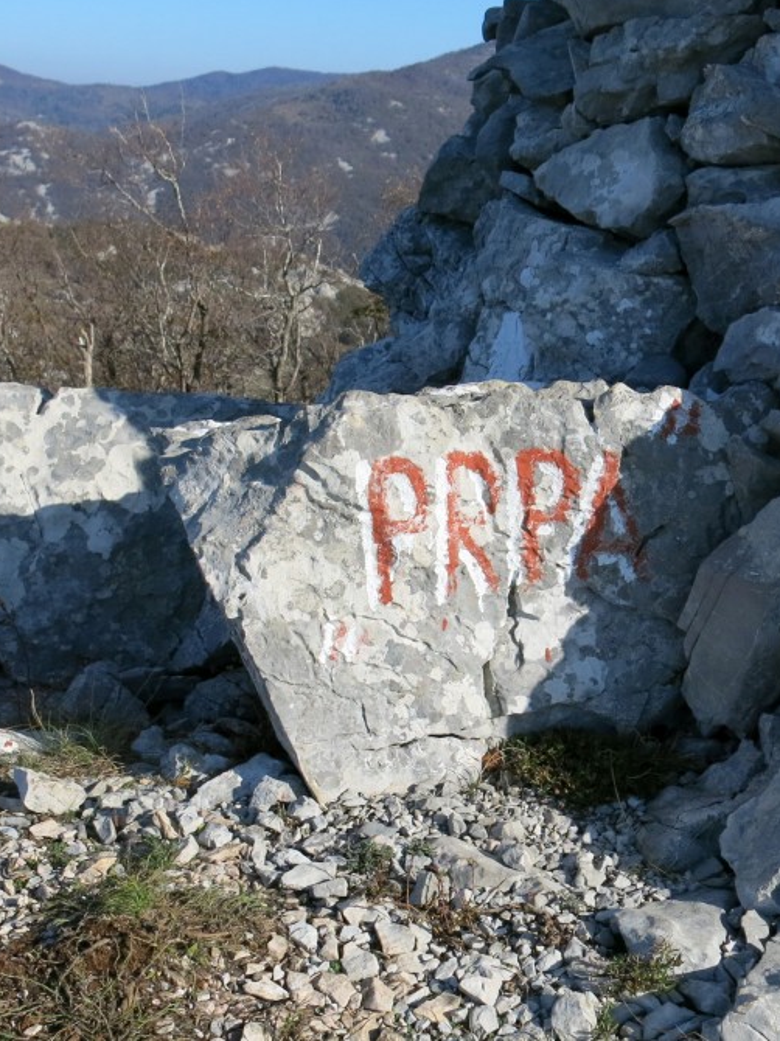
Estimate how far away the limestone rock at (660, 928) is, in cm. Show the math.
Endpoints: (618, 932), (727, 932)
True span ≈ 29.0 cm
Apparent span = 727 - 618 = 109 px
Focal length ≈ 1190 px
Distance from the camera = focal length × true span / apparent span = 1190 × 29.0 / 109 = 316.6 cm
